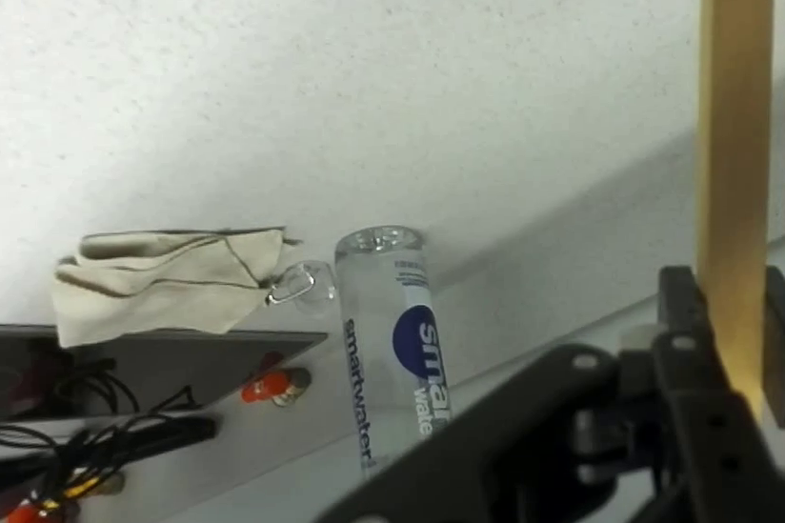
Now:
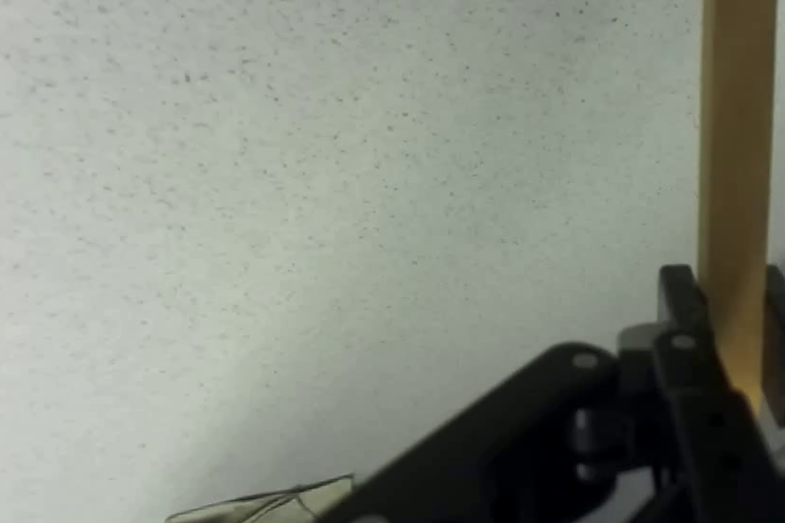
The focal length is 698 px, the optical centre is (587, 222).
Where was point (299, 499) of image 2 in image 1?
[227, 242]
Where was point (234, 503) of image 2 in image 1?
[158, 234]
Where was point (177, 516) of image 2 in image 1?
[95, 237]
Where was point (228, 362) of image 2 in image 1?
[166, 82]
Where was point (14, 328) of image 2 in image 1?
out of view
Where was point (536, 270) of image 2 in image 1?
[514, 50]
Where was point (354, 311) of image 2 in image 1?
[314, 55]
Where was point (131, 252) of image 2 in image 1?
out of view
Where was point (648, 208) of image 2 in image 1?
[643, 7]
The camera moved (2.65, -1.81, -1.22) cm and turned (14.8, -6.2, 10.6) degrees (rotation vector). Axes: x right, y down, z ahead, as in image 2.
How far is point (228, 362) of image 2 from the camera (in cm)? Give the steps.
Same point in image 1: (166, 82)
Lens distortion: small
Corrected for the turn = (166, 82) rotated by (-14.8, 6.2, -10.6) degrees = (263, 334)
Parallax in x = 263 - 228 = 35 px
Pixels from centre = 263 - 587 = -324 px
Depth = (focal length * move right - pixels from centre * move ahead) / parallax = (698 * 2.65 - (-324) * (-1.22)) / 35 = (1849.7 - 395.28) / 35 = 1454.42 / 35 = 41.6 cm
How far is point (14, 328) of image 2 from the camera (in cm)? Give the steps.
Same point in image 1: out of view, so can't triangulate
Estimated depth: about 33.1 cm
